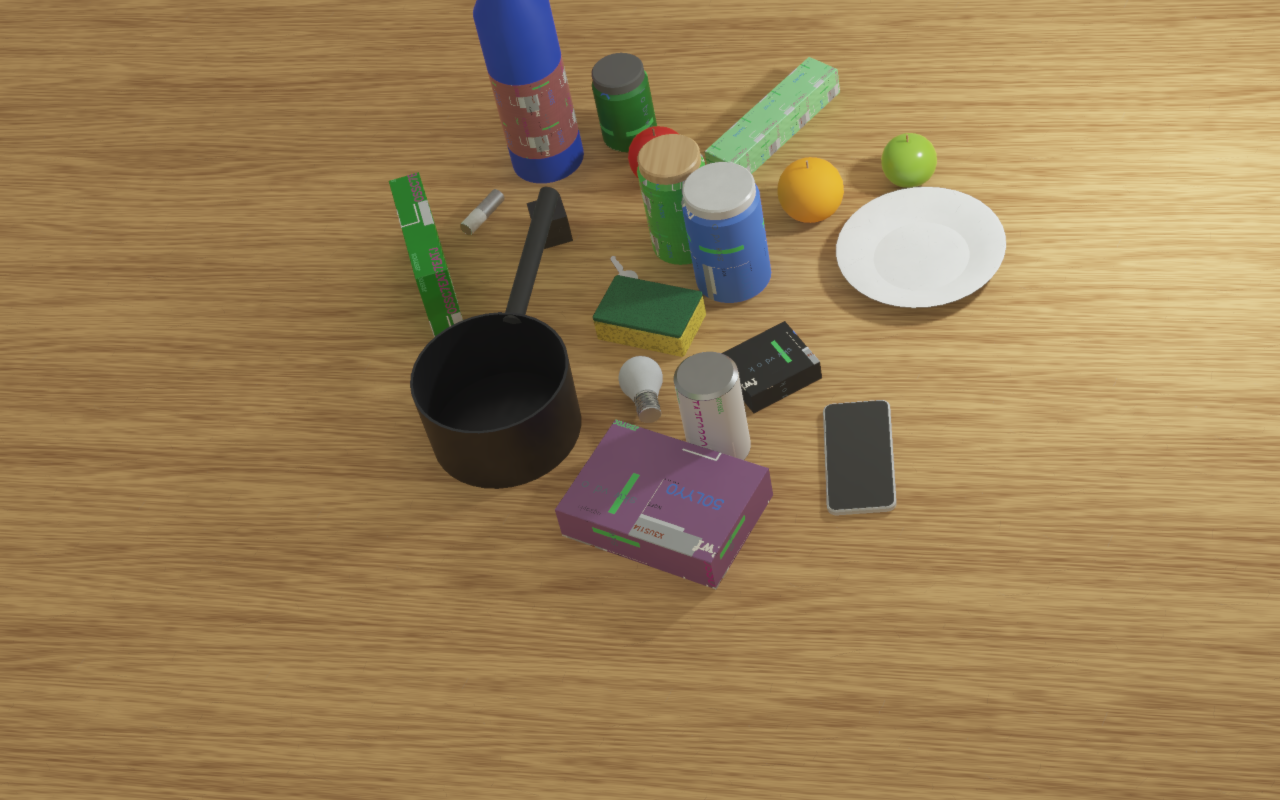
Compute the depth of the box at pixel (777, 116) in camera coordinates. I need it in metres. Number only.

2.57

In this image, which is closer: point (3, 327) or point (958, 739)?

point (958, 739)

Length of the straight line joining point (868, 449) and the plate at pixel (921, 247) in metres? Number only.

0.30

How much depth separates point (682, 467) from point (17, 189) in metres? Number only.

0.52

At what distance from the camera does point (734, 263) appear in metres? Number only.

2.38

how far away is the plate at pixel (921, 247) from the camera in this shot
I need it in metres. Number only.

2.44

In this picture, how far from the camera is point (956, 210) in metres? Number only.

2.46

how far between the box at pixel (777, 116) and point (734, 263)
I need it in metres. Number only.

0.27

